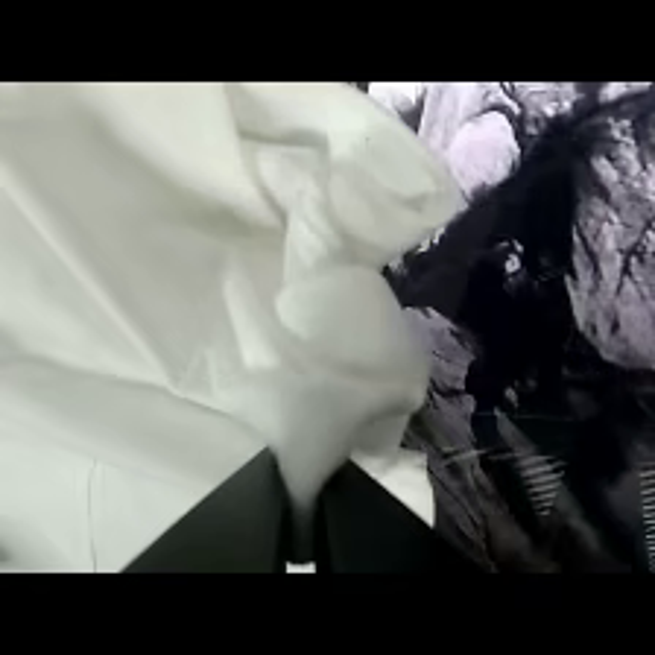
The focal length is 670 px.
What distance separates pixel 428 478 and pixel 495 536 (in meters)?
0.038

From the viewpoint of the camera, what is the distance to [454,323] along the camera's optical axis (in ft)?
0.710

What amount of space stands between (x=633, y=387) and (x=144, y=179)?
0.545ft

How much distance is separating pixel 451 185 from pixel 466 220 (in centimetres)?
1.2

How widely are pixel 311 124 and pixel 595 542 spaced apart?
17.8cm

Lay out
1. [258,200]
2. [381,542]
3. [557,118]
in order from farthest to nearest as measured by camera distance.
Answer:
[258,200]
[557,118]
[381,542]

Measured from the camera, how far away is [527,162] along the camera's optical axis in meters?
0.179

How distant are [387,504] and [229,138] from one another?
0.397 ft

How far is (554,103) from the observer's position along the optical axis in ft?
0.555

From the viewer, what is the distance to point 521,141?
17.7cm

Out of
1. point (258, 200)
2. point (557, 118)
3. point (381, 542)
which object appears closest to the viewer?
point (381, 542)

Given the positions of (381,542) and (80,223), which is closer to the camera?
(381,542)

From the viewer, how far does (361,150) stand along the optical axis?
19.3cm

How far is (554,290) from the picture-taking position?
0.197m

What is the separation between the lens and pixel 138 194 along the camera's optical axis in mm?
222

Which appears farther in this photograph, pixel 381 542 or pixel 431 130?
pixel 431 130

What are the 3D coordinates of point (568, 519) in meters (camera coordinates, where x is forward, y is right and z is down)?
(0.244, 0.103, 0.056)

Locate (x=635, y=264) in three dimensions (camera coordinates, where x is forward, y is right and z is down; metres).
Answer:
(0.184, 0.096, -0.027)

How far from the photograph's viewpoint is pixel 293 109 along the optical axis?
0.194 m

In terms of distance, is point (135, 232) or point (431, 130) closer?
point (431, 130)

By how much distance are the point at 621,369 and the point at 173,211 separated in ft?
0.488

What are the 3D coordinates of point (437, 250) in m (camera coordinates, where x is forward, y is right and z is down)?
(0.204, 0.046, -0.035)

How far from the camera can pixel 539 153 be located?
177 millimetres
